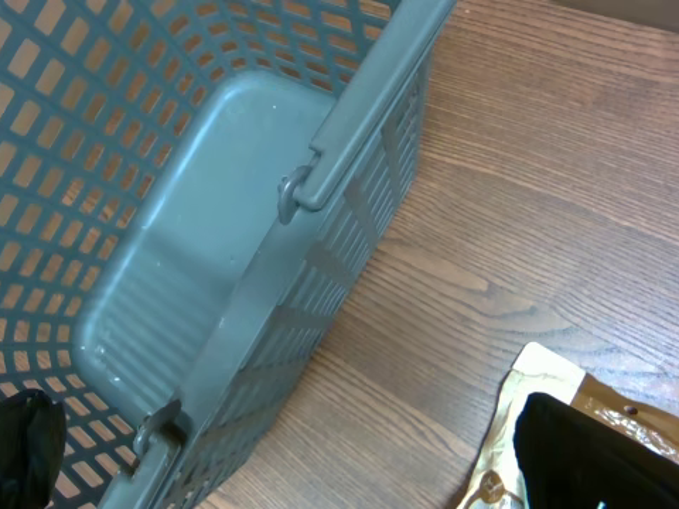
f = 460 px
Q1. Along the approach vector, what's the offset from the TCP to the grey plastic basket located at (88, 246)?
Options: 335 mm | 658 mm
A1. 335 mm

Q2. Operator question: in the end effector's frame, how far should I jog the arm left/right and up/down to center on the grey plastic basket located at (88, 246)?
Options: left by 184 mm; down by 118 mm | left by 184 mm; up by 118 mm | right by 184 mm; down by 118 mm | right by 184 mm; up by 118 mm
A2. left by 184 mm; down by 118 mm

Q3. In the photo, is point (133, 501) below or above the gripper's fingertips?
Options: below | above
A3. below

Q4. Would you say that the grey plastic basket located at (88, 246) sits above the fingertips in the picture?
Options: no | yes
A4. yes

